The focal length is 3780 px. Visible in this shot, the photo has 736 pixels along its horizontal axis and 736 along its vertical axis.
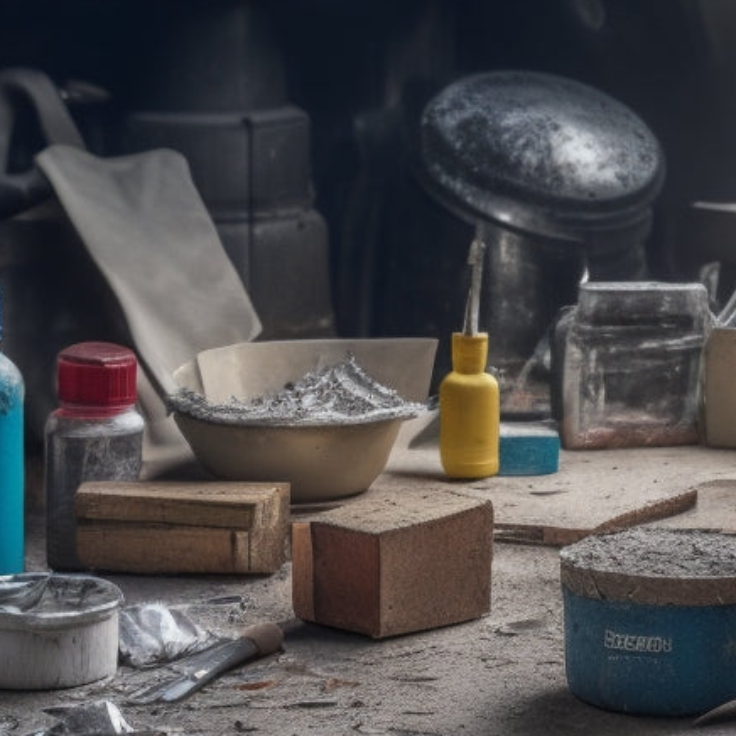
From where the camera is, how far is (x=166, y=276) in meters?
5.29

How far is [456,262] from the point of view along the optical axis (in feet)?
19.9

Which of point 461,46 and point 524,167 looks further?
point 461,46

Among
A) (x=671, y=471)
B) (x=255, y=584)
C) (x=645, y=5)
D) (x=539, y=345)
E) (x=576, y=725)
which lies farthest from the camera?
(x=645, y=5)

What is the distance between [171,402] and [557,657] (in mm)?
924

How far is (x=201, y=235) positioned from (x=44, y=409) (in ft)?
2.09

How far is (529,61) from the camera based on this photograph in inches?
289

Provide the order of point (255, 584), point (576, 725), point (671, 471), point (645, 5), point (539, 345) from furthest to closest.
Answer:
point (645, 5)
point (539, 345)
point (671, 471)
point (255, 584)
point (576, 725)

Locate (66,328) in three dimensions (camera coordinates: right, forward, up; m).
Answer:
(-0.42, 5.23, 0.05)

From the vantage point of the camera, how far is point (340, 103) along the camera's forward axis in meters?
6.99

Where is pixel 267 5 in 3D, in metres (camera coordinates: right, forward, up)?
(-0.17, 6.45, 0.62)

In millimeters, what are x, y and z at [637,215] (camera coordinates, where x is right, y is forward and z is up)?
(427, 6016, 242)

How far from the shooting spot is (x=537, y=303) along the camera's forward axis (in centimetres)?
583

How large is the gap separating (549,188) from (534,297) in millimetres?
170

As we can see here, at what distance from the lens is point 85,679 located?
3191 millimetres

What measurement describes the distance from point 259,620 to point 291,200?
283 centimetres

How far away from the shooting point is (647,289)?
480 centimetres

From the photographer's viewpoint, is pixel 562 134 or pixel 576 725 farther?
pixel 562 134

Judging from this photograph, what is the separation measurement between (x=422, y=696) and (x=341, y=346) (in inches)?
60.5

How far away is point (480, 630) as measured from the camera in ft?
11.6

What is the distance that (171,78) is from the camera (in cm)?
620

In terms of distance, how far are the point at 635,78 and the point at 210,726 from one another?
432 centimetres

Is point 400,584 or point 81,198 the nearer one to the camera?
point 400,584
